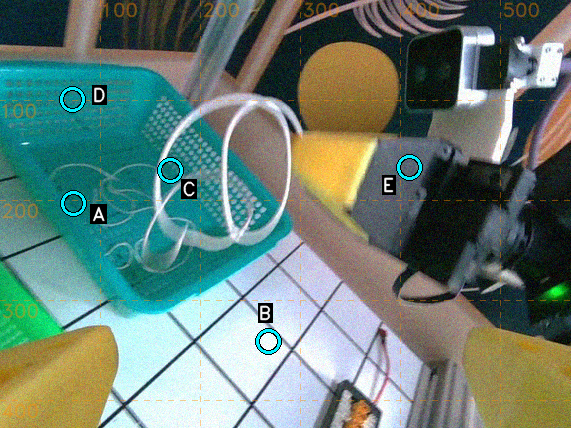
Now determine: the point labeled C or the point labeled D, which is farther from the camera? the point labeled C
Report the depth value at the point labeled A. 449 mm
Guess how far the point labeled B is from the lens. 479 mm
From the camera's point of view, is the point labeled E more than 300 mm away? no
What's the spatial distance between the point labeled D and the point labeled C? 165 mm
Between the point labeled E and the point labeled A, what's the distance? 434 mm
